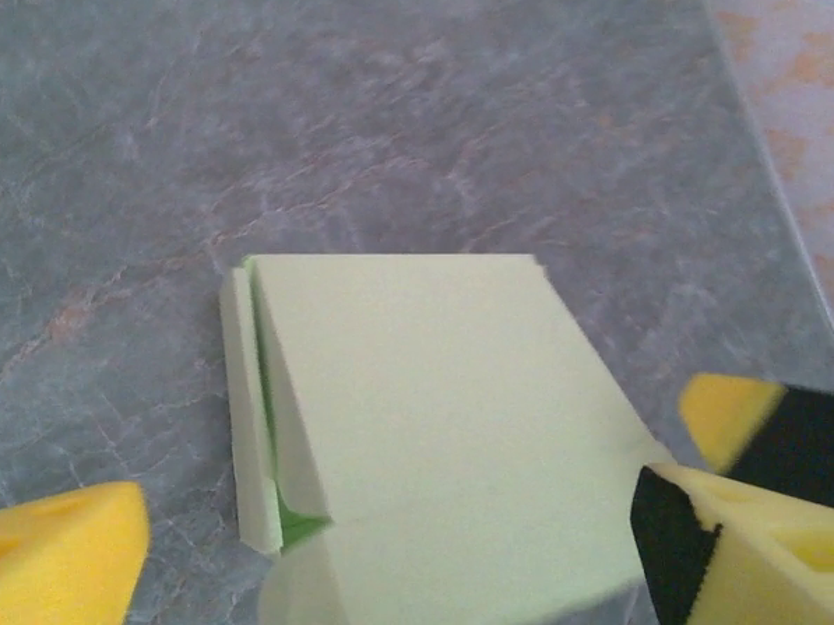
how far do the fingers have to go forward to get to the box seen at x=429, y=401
85 mm.

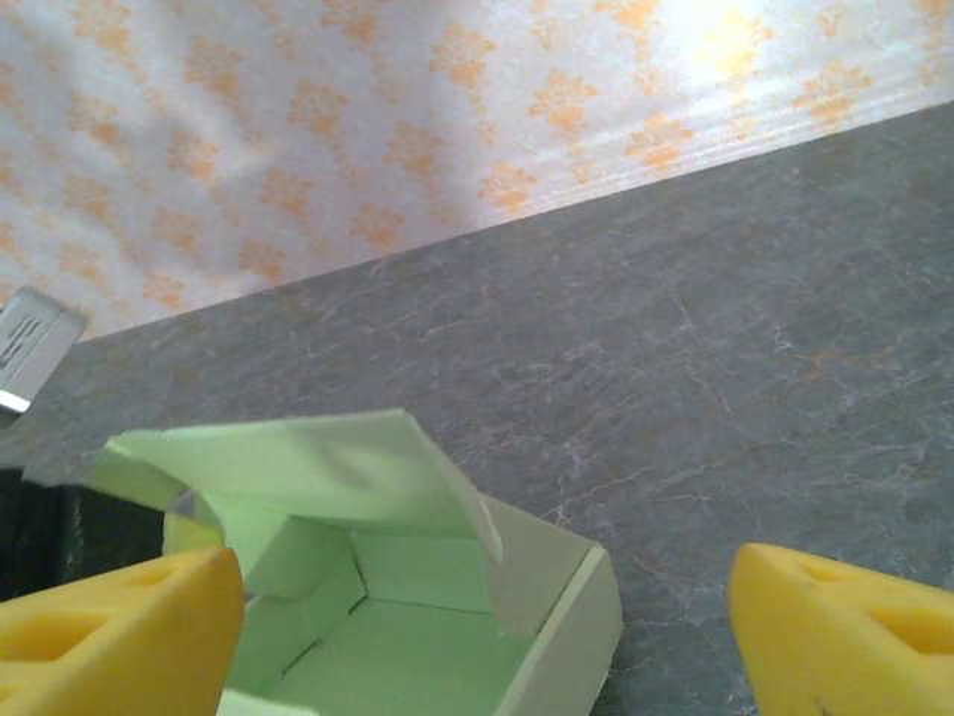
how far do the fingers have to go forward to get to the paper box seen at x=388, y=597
138 mm.

